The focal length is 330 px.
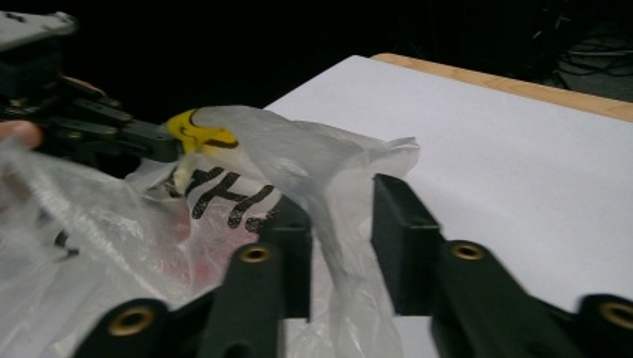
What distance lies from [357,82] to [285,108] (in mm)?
101

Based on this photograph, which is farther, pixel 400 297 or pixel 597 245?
pixel 597 245

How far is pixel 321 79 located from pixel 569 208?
1.099 feet

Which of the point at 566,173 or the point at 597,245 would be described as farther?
the point at 566,173

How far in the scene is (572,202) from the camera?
8.83 inches

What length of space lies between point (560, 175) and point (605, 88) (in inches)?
55.84

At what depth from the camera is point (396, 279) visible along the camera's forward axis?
80mm

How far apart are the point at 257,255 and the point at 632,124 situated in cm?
33.1

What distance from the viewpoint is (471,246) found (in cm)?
7.1

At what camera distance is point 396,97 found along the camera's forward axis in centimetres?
38.0

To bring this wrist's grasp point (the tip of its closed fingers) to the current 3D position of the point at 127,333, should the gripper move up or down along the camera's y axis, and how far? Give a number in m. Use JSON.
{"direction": "down", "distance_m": 0.019}

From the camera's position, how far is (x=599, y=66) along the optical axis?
135.5 cm

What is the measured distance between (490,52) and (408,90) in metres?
1.172

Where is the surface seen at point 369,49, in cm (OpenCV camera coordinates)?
(21.1, -50.8, 127.8)

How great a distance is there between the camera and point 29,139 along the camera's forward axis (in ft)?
0.706

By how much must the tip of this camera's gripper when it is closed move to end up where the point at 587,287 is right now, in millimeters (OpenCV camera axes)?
(146, 55, 71)

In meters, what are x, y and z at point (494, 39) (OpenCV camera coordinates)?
(0.708, -0.551, 1.274)

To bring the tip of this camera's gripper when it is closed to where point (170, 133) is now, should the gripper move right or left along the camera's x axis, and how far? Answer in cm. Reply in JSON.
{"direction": "left", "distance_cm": 11.8}

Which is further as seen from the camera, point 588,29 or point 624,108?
point 588,29

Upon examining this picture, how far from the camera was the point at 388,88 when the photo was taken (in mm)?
399

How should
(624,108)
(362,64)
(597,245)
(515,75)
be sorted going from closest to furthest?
(597,245), (624,108), (362,64), (515,75)

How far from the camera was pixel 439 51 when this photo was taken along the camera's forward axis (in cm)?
133.4

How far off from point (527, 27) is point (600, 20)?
0.675 meters

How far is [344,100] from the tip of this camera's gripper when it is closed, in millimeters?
312

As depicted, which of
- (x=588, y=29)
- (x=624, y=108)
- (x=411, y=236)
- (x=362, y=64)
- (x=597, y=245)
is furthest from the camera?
(x=588, y=29)

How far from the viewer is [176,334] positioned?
0.196 ft

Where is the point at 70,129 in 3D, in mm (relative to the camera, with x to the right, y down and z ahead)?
(-169, -34, 222)
